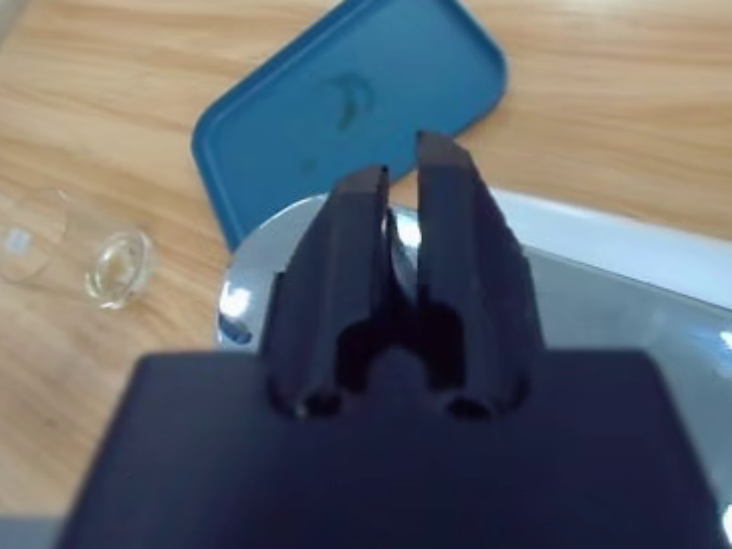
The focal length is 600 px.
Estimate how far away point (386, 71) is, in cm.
43.3
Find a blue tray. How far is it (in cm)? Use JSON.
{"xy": [396, 65], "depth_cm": 43.1}
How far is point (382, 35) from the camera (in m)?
0.449
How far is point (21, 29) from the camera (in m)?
0.671
